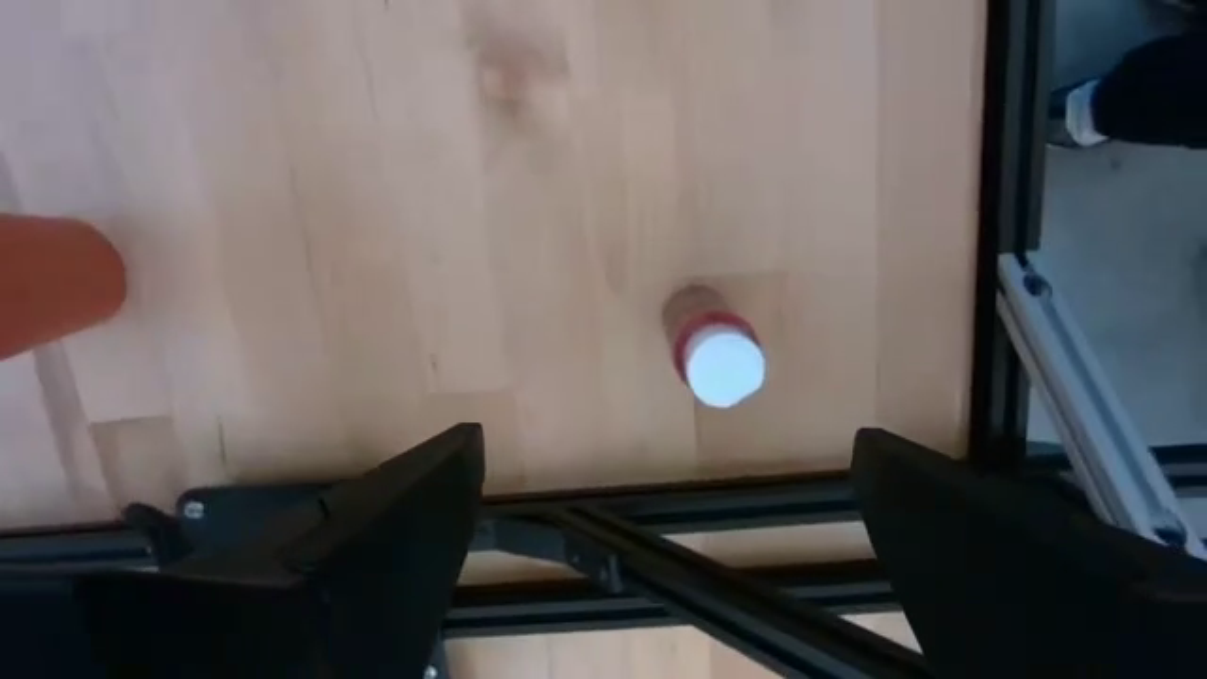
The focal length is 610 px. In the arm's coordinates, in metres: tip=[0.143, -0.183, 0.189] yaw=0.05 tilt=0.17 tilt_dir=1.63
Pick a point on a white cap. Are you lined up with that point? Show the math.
White cap: pixel (715, 353)
Where the gripper would land: (631, 311)
Error right in the picture ~ 0.026 m
Error up in the picture ~ -0.002 m
Picture right, in the arm's axes = (cos(yaw), sin(yaw)) = (cos(0.05), sin(0.05)) = (0.999, 0.050)
Picture up, in the arm's axes = (-sin(yaw), cos(yaw)) = (-0.050, 0.999)
Move = error right * picture right + error up * picture up = 0.026 * (0.999, 0.050) + (-0.002) * (-0.050, 0.999) = (0.026, -0.001) m
Goal = tip + move = (0.143, -0.183) + (0.026, -0.001) = (0.169, -0.184) m
Length of the move = sqrt(0.026**2 + (-0.001)**2) = 0.026 m
Lined up (within 0.02 m)? 0.026 >= 0.02, so no
